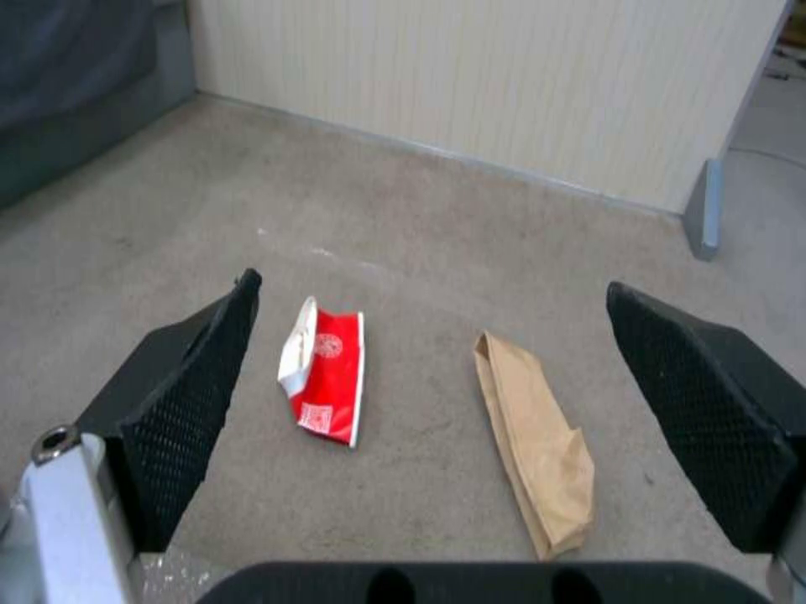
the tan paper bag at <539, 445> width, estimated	81mm
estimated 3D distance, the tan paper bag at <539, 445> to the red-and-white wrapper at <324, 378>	254mm
